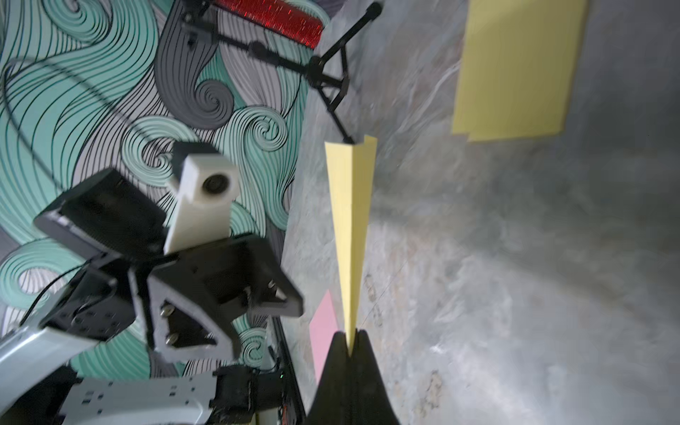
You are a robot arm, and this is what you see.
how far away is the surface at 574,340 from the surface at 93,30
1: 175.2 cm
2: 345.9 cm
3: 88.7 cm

3: 88.7 cm

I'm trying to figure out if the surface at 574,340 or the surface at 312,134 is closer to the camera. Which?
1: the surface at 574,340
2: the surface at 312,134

1: the surface at 574,340

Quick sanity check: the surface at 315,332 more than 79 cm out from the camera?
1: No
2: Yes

1: No

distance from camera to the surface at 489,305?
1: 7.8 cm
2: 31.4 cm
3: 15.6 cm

3: 15.6 cm

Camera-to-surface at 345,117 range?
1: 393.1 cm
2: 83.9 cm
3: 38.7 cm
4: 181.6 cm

3: 38.7 cm

